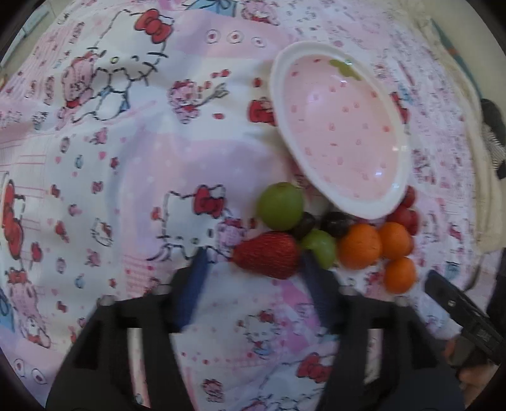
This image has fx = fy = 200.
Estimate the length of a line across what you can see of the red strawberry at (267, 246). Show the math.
Actual size ≈ 3.0 cm
Endpoints: (261, 274), (272, 231)
Size in the image = √((272 - 261)² + (274 - 231)²) = 44 px
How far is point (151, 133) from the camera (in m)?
0.109
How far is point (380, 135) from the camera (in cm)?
20.2
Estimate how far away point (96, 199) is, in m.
0.094
